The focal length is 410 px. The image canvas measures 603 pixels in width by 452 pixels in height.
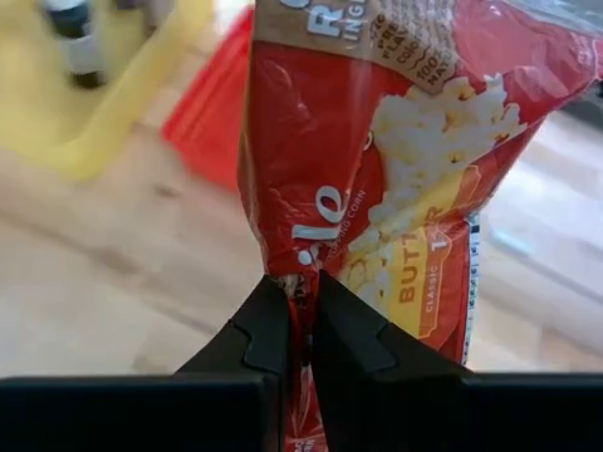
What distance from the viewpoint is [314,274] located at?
0.299ft

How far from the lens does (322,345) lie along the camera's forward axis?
0.082 meters

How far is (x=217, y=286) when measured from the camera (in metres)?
0.305

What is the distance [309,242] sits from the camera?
0.295ft

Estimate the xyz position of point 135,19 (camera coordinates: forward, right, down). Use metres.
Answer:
(0.372, -0.159, -0.197)

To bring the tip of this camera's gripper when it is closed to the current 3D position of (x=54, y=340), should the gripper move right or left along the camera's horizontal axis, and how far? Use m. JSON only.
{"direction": "left", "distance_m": 0.171}

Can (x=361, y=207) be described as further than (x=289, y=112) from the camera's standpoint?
Yes

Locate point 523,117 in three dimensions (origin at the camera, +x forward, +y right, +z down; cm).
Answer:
(10.5, 5.5, -2.7)

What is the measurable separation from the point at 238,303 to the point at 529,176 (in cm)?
30.4

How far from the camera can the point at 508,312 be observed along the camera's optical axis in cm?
35.4

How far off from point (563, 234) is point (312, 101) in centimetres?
39.4

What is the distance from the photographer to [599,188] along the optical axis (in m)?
0.421

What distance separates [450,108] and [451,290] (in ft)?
0.188

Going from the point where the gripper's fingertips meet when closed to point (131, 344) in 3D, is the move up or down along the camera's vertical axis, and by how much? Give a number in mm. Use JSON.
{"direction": "down", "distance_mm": 66}

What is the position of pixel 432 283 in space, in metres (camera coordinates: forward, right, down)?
(0.124, 0.039, 0.017)

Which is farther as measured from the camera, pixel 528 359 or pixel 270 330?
pixel 528 359

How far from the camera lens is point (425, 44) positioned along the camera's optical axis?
89mm

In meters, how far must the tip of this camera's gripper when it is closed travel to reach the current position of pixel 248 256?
0.213

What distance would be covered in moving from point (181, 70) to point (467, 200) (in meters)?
0.319

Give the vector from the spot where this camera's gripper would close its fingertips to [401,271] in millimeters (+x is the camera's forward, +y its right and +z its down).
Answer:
(9, 27, -4)

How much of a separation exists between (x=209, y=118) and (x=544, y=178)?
324 mm

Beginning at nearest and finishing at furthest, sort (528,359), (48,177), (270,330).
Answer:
1. (270,330)
2. (48,177)
3. (528,359)

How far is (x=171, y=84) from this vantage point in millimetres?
355

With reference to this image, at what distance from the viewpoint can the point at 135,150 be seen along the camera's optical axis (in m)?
0.327

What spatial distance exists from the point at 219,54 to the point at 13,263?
0.223m

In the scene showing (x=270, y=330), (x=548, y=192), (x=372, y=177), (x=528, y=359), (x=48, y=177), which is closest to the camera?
(x=270, y=330)

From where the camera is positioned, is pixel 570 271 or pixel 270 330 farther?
pixel 570 271
